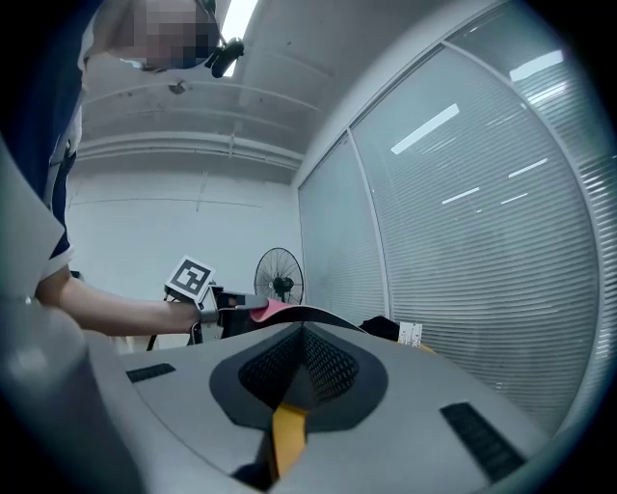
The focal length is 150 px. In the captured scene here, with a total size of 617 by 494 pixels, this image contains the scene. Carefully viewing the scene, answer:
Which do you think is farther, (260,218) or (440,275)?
(260,218)

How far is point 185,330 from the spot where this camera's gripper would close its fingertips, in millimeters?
228

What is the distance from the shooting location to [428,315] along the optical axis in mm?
564

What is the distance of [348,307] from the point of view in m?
1.059

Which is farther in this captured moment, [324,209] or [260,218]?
[260,218]

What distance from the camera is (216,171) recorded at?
1690 mm

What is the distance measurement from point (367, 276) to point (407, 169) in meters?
0.705

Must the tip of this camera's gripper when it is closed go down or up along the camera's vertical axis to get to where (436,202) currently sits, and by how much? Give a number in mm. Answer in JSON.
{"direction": "up", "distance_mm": 287}

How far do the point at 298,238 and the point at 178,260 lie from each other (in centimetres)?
140.7

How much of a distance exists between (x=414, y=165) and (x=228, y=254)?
183.1 cm

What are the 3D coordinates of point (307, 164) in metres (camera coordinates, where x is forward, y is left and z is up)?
(1.723, 0.015, 1.107)

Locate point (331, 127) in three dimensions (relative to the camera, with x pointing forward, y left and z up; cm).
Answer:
(127.9, -24.5, 130.7)

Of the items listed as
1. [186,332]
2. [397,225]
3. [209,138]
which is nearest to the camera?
[186,332]

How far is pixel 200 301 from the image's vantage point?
0.621ft

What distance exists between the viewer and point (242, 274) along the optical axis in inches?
61.63

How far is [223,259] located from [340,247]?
4.184 ft

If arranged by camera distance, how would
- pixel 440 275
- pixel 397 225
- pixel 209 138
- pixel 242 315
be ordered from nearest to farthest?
1. pixel 242 315
2. pixel 440 275
3. pixel 397 225
4. pixel 209 138

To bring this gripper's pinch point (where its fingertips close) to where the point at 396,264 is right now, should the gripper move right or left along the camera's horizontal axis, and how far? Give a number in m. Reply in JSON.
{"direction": "right", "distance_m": 0.510}

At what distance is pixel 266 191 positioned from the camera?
1.985m

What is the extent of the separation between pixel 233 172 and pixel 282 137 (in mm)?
1037

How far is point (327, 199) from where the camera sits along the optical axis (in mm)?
1364

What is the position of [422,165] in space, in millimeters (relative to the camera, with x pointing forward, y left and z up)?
(595, -611, 453)

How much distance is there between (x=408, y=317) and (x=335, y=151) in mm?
1478

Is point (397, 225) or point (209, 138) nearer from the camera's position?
point (397, 225)

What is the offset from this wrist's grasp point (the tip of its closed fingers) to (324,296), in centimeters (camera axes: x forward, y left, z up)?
(123.0, -16.0, -38.6)

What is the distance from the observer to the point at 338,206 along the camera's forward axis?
3.969 ft

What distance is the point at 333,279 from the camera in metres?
1.243
